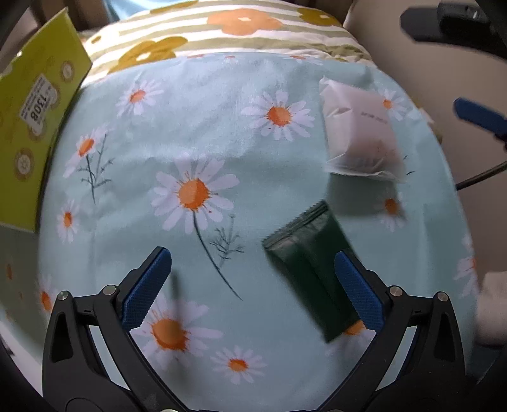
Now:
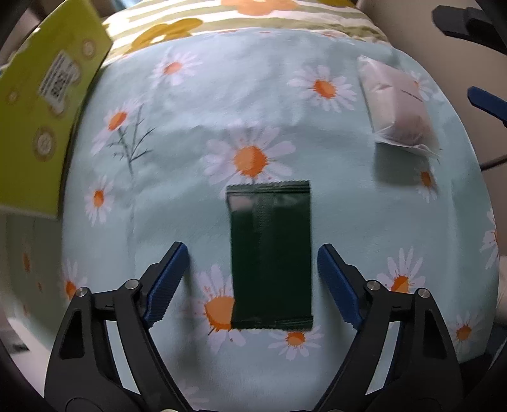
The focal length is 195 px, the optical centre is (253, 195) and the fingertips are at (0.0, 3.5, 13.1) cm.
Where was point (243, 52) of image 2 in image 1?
[203, 80]
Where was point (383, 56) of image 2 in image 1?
[353, 76]
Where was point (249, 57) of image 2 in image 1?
[208, 85]
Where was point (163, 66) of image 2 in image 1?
[130, 93]
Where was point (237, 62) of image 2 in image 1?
[196, 91]
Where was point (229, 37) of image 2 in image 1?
[194, 62]
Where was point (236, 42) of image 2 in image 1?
[199, 69]
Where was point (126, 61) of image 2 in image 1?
[101, 85]
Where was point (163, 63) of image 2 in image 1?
[130, 90]
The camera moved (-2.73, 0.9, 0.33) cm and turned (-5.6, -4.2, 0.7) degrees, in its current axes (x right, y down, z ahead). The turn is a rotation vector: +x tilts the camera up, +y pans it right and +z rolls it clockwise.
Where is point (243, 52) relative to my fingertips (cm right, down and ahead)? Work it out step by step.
Same point in image 1: (203, 80)
Lens distortion: too large to triangulate
Estimated depth ≈ 14.2 cm
Right of the camera ≈ -0.9 cm
Down from the camera ≈ -13.0 cm
Offset = (right, down, depth) - fingertips = (-0.9, -13.0, 14.2) - (0.0, 3.5, 13.1) = (-0.9, -16.5, 1.1) cm
Is that point where the fingertips would close? no
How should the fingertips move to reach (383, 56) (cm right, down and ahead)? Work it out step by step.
Same point in image 1: (353, 76)
Lens distortion: too large to triangulate
Estimated depth ≈ 14.7 cm
Right of the camera ≈ 15.4 cm
Down from the camera ≈ -16.5 cm
Offset = (right, down, depth) - fingertips = (15.4, -16.5, 14.7) - (0.0, 3.5, 13.1) = (15.4, -20.0, 1.6) cm
Is that point where the fingertips would close? no
